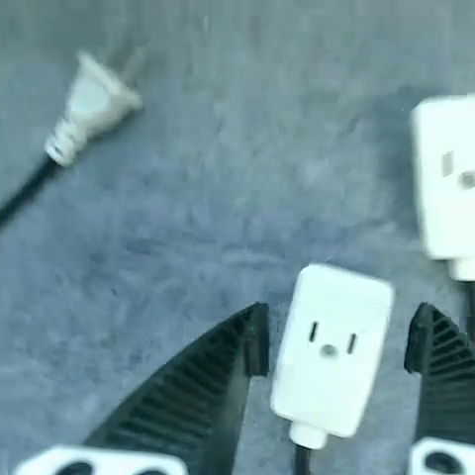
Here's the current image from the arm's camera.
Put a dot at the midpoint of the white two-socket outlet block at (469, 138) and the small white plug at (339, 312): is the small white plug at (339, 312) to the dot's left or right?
left
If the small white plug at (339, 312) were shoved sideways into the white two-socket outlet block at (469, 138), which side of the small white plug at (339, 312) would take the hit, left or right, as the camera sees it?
right
